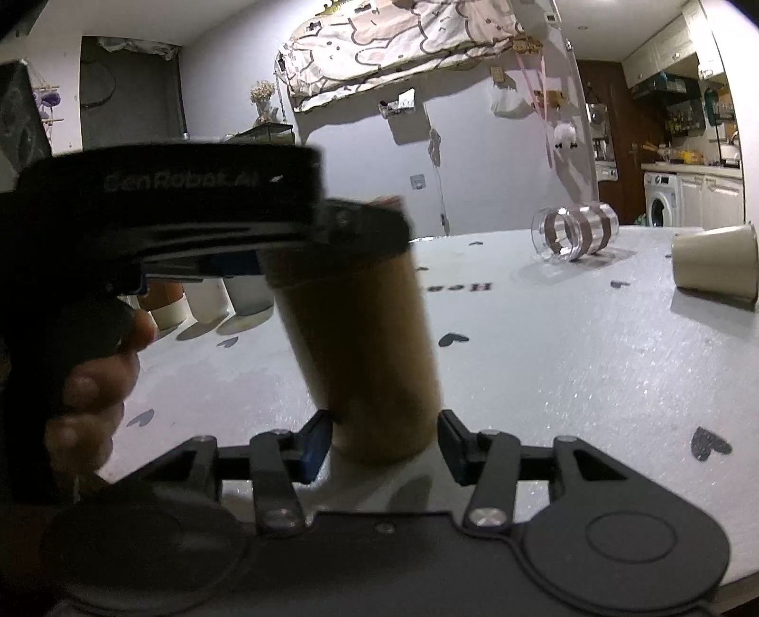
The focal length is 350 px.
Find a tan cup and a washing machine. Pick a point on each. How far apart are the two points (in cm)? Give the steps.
Tan cup: at (354, 320), depth ≈ 13.0 cm
Washing machine: at (662, 187), depth ≈ 193.8 cm
Gap in the image plane ≈ 239.5 cm
Depth gap = 193.8 - 13.0 = 180.8 cm
Straight-line distance = √(gap in the image plane² + depth gap²) = √(239.5² + 180.8²) = 300.1 cm
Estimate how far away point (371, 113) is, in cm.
116.0
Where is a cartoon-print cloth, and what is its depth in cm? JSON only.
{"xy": [336, 56], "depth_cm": 105.9}
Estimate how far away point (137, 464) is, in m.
0.186
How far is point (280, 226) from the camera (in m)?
0.074
